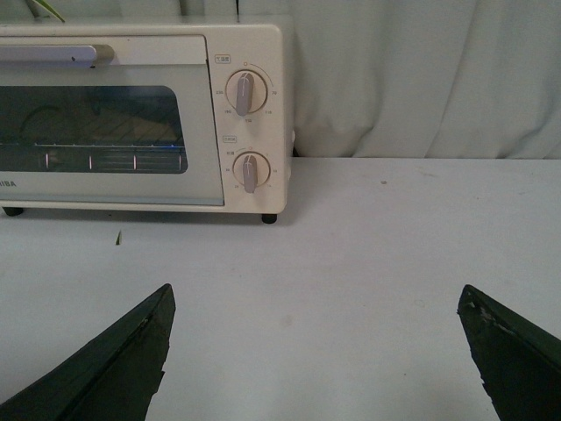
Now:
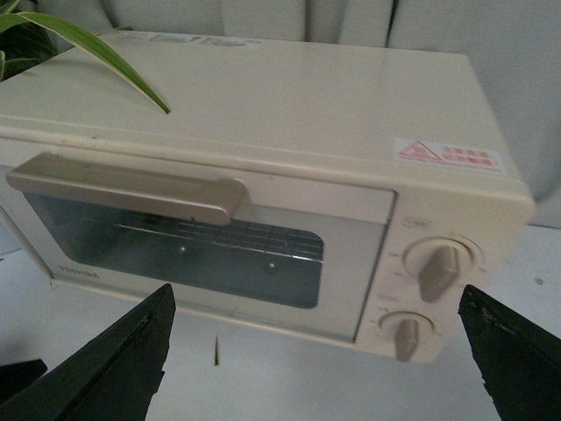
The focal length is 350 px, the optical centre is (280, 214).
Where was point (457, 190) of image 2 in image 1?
[236, 27]
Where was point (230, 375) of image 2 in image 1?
[130, 250]
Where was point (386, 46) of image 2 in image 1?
[238, 12]
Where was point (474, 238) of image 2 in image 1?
[258, 64]
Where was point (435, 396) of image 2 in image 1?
[294, 244]
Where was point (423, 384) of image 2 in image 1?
[286, 239]
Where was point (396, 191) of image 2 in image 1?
[203, 34]
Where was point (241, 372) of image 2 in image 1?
[140, 247]
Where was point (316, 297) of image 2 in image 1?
[185, 156]
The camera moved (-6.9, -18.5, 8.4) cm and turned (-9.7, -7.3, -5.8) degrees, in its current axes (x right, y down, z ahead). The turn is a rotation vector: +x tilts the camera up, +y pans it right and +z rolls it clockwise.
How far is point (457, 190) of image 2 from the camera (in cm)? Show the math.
Same point in image 1: (236, 27)
Lens distortion: small
Without the rotation = (236, 27) rotated by (9.7, 7.3, 5.8) degrees = (303, -58)
Shift in y = -58 - 190 = -248 px
Pixels from centre = -58 - 214 = -272 px
Depth = (focal length × move down - pixels from centre × move ahead) / shift = (350 × (-18.5) - (-272) × 8.4) / (-248) = (-6475 - (-2284.8)) / (-248) = -4190.2 / (-248) = 16.9 cm
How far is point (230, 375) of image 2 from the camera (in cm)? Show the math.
Same point in image 1: (130, 250)
Lens distortion: small
Without the rotation = (130, 250) rotated by (9.7, 7.3, 5.8) degrees = (181, 178)
Shift in y = 178 - 375 = -197 px
Pixels from centre = 178 - 214 = -36 px
Depth = (focal length × move down - pixels from centre × move ahead) / shift = (350 × (-18.5) - (-36) × 8.4) / (-197) = (-6475 - (-302.4)) / (-197) = -6172.6 / (-197) = 31.3 cm
